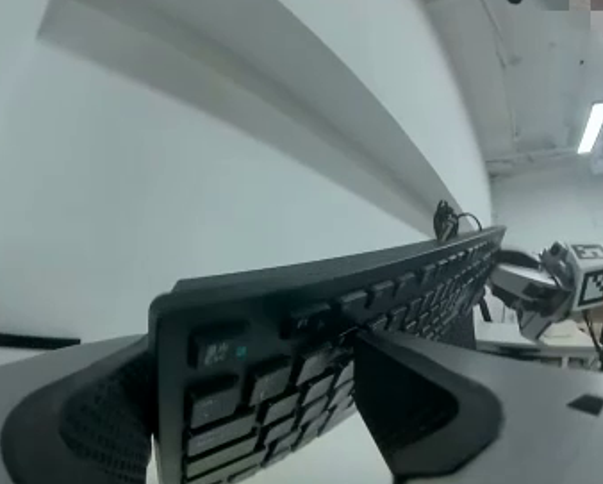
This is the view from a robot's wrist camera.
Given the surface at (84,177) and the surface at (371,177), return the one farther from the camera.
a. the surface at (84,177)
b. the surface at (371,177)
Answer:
b
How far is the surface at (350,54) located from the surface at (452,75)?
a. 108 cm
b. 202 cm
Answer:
b
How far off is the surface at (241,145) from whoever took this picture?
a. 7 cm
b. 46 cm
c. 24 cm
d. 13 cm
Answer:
b
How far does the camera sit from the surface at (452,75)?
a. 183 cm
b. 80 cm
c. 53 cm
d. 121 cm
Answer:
a
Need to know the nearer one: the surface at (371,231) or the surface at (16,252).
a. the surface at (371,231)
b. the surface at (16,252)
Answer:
b
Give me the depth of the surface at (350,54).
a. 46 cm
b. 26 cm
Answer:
a
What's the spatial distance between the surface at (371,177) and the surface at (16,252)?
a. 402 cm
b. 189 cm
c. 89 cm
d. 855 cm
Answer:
c
